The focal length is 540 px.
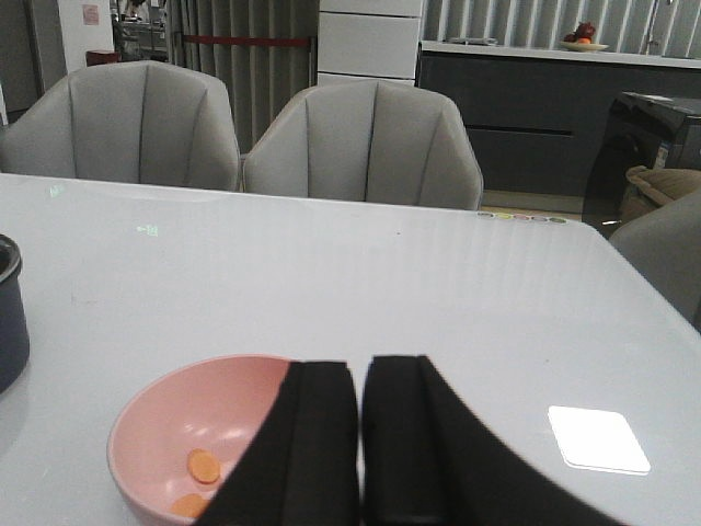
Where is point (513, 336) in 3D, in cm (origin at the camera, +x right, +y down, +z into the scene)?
(16.0, 8.3, 52.2)

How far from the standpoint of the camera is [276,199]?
0.873 meters

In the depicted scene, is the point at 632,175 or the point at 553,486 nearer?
the point at 553,486

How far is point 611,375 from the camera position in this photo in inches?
18.62

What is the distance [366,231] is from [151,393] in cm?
47.2

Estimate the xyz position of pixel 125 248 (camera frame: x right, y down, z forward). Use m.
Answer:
(-0.270, -0.003, 0.660)

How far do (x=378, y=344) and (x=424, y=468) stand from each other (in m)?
0.416

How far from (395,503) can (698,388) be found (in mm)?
493

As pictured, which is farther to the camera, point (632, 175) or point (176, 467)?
point (632, 175)

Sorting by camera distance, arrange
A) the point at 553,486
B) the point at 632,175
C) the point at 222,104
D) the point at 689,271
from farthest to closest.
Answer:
the point at 632,175
the point at 222,104
the point at 689,271
the point at 553,486

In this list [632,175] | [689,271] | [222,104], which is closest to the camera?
[689,271]

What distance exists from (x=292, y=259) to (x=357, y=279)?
0.306 ft

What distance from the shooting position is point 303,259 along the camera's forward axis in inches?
26.09

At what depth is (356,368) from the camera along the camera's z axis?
1.492 feet

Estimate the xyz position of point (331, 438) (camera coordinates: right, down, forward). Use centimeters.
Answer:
(-0.2, 2.9, 8.3)

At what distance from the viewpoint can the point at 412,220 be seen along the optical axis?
32.03 inches

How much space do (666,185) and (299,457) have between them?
1.647 m

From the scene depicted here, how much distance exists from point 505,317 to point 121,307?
1.257 feet

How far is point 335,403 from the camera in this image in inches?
3.63

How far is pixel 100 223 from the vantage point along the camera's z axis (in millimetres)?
734

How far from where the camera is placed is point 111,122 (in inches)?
45.97

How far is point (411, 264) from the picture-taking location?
664mm

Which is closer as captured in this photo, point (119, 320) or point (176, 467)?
point (176, 467)
